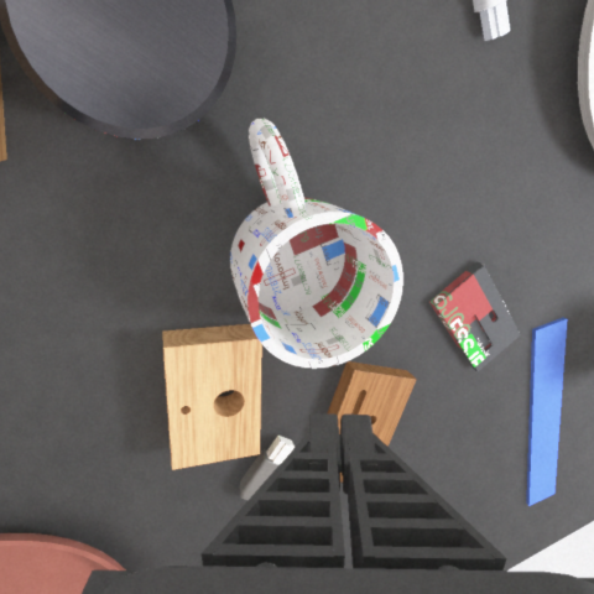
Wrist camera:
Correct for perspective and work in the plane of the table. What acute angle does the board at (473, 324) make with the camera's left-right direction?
53 deg
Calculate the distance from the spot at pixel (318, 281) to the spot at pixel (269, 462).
12.7 centimeters
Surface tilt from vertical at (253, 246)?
1 deg
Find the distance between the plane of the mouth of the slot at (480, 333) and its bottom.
0.4 centimeters
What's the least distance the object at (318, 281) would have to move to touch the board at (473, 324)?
7.0 centimeters
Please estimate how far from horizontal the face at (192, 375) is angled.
0 deg
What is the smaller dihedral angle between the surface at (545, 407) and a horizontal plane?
0 deg
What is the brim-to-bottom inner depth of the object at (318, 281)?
5.7 centimeters
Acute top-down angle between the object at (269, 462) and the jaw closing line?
55 deg
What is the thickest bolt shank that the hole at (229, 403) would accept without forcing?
1.8 centimeters
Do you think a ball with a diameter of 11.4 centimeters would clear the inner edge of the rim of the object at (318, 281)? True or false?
false
